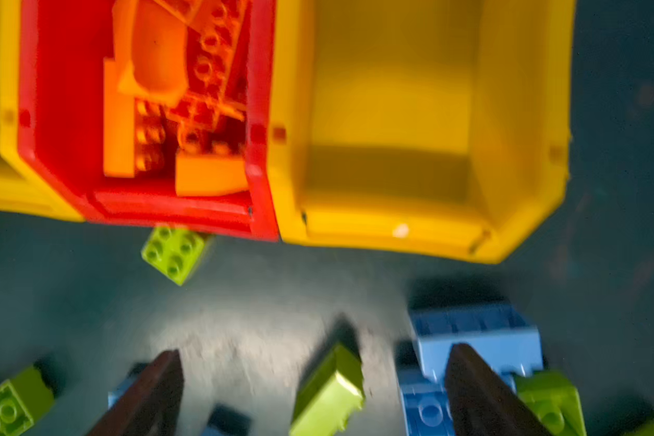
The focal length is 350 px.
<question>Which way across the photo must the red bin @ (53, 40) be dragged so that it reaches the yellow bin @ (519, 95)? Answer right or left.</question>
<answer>Right.</answer>
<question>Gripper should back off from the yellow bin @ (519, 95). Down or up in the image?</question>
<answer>Down.</answer>
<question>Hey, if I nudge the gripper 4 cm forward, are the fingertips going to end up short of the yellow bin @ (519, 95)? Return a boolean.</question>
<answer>True</answer>
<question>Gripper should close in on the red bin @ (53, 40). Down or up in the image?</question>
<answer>Up.</answer>
